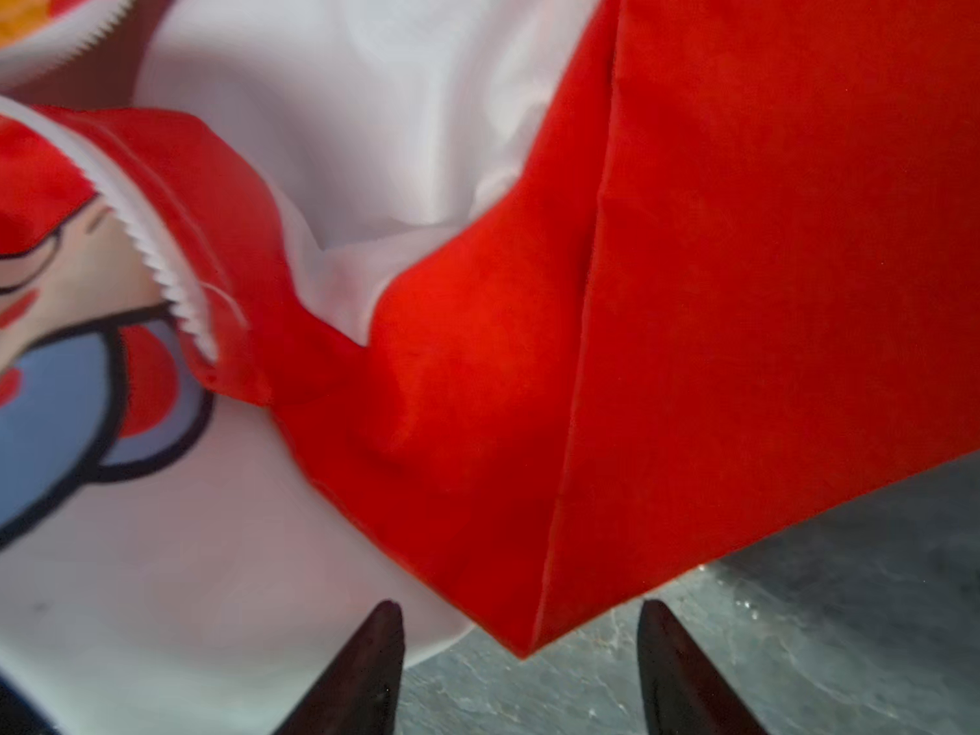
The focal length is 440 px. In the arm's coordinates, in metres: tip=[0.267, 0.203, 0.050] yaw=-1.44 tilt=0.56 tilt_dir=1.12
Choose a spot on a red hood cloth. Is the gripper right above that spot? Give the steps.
Red hood cloth: at (795, 274)
Where the gripper would land: (540, 588)
Offset right in the picture: about 0.048 m
Offset up in the picture: about 0.069 m
Picture right, in the arm's axes = (cos(yaw), sin(yaw)) = (cos(-1.44), sin(-1.44)) = (0.130, -0.991)
Picture up, in the arm's axes = (-sin(yaw), cos(yaw)) = (0.991, 0.130)
Move = offset right * picture right + offset up * picture up = 0.048 * (0.130, -0.991) + 0.069 * (0.991, 0.130) = (0.075, -0.039) m
Target = tip + move = (0.267, 0.203) + (0.075, -0.039) = (0.342, 0.164) m
Distance to move = sqrt(0.075^2 + (-0.039)^2) = 0.085 m
Lined up (within 0.02 m)? 0.085 >= 0.02, so no
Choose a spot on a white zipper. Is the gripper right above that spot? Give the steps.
White zipper: at (150, 236)
Where the gripper would land: (540, 588)
Offset right in the picture: about -0.074 m
Offset up in the picture: about 0.077 m
Picture right, in the arm's axes = (cos(yaw), sin(yaw)) = (cos(-1.44), sin(-1.44)) = (0.130, -0.991)
Picture up, in the arm's axes = (-sin(yaw), cos(yaw)) = (0.991, 0.130)
Move = offset right * picture right + offset up * picture up = -0.074 * (0.130, -0.991) + 0.077 * (0.991, 0.130) = (0.067, 0.083) m
Target = tip + move = (0.267, 0.203) + (0.067, 0.083) = (0.334, 0.286) m
Distance to move = sqrt(0.067^2 + 0.083^2) = 0.107 m
Lined up (within 0.02 m)? 0.107 >= 0.02, so no
